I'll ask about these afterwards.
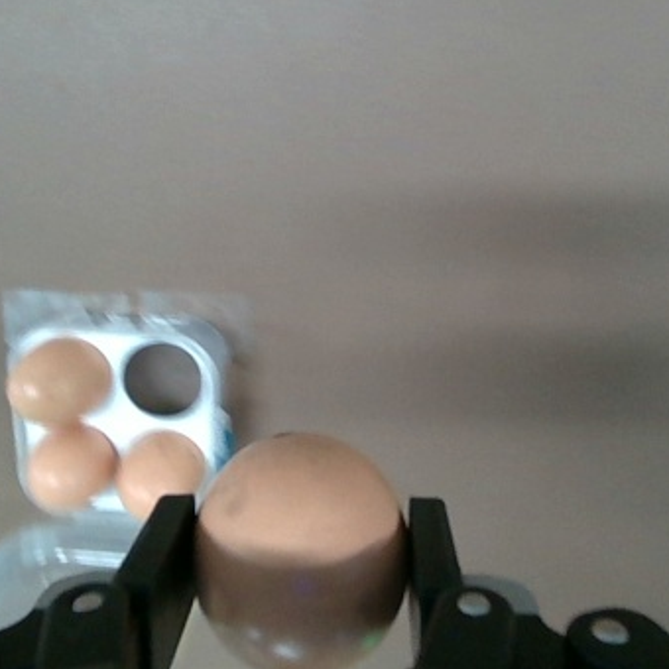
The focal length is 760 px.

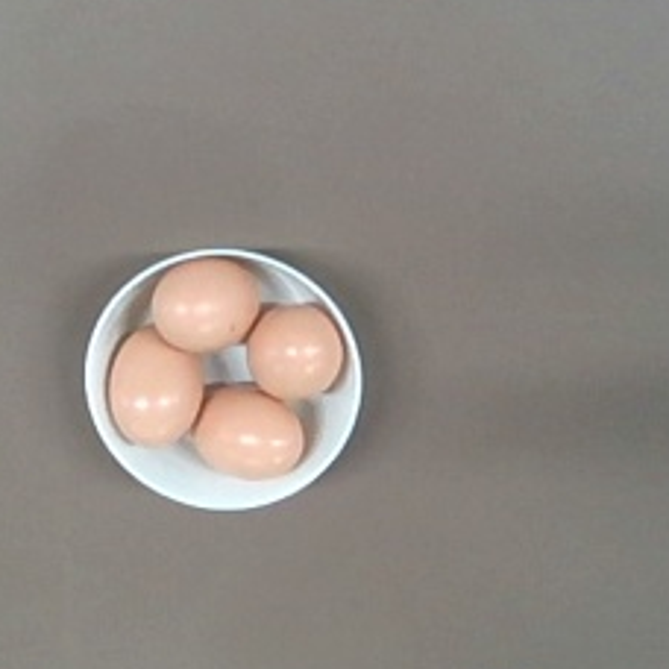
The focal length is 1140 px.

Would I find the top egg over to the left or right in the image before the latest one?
left
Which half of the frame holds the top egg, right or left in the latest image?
left
